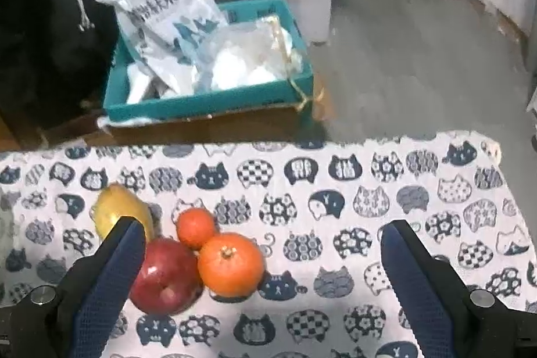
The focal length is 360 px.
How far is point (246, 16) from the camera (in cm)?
74.5
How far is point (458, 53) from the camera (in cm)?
121.7
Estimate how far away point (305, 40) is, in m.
1.262
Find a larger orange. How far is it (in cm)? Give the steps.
Location: (230, 262)
Edge pixels: (200, 250), (260, 280)
Size in the image = sqrt((260 - 200)**2 + (280 - 250)**2) = 67 px
True size ~ 6.1 cm
Distance = focal length * true size / size in the image = 360 * 6.1 / 67 = 32.8 cm
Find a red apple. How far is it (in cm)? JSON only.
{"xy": [168, 283], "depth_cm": 29.4}
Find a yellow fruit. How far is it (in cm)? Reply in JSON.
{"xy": [117, 201], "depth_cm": 33.7}
